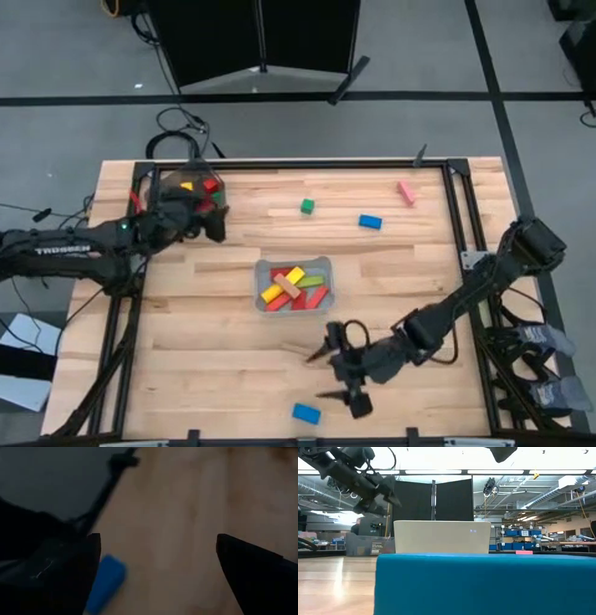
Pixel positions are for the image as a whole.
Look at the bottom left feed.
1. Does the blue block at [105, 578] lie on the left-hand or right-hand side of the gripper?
left
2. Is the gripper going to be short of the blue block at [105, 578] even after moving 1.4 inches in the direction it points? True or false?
true
